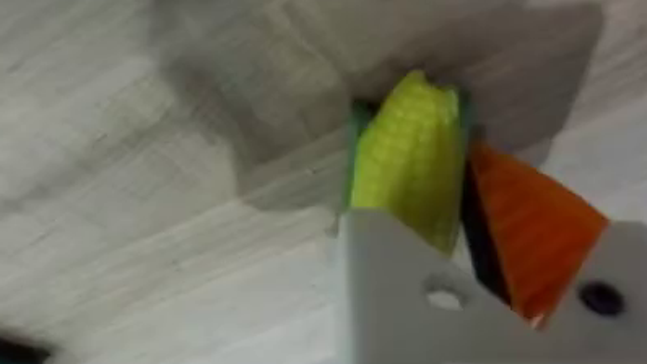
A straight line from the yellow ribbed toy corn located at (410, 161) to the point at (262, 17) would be two inches long.
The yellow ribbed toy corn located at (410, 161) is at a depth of seven inches.
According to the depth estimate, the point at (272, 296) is eight inches from the camera.
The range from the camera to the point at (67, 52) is six inches.
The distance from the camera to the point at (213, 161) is seven inches.
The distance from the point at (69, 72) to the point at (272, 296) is four inches.
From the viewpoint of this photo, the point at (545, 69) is seven inches away.
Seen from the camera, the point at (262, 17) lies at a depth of six inches.
